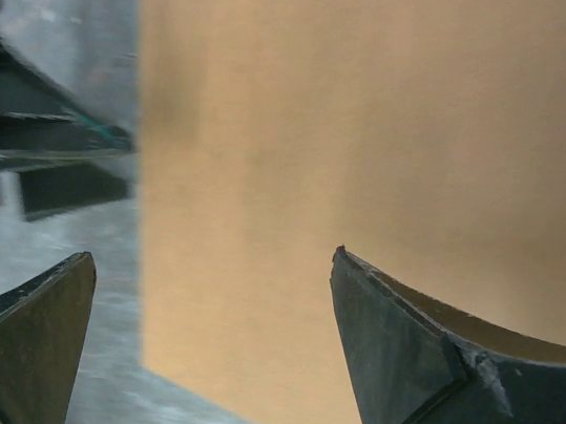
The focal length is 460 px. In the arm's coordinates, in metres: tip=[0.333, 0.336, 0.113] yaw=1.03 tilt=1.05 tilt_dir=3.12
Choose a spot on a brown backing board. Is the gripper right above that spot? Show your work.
Brown backing board: at (402, 104)
Spot straight below the gripper: (345, 238)
Gap right in the image ≈ 0.028 m
Gap up in the image ≈ 0.062 m
Image right, in the arm's axes = (cos(yaw), sin(yaw)) = (cos(1.03), sin(1.03)) = (0.515, 0.857)
Image up, in the arm's axes = (-sin(yaw), cos(yaw)) = (-0.857, 0.515)
Move = gap right · image right + gap up · image up = 0.028 · (0.515, 0.857) + 0.062 · (-0.857, 0.515) = (-0.039, 0.056) m
Goal = tip + move = (0.333, 0.336) + (-0.039, 0.056) = (0.294, 0.392) m
Length of the move = √((-0.039)² + 0.056²) = 0.068 m
Lined up (within 0.02 m)? 0.068 ≥ 0.02, so no
